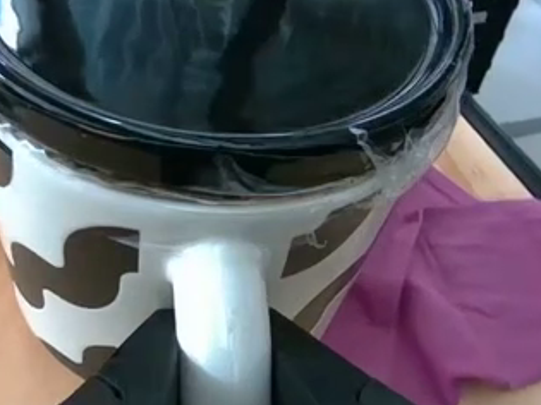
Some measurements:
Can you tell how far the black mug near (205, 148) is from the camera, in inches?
approx. 3.4 inches

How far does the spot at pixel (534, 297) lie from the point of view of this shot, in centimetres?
approx. 37.6 centimetres

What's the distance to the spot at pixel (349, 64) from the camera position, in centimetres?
approx. 11.2 centimetres

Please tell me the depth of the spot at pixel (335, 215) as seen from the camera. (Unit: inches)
approx. 3.9 inches

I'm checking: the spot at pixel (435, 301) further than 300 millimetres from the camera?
yep

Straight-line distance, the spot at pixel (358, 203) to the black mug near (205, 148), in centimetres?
approx. 3.0 centimetres

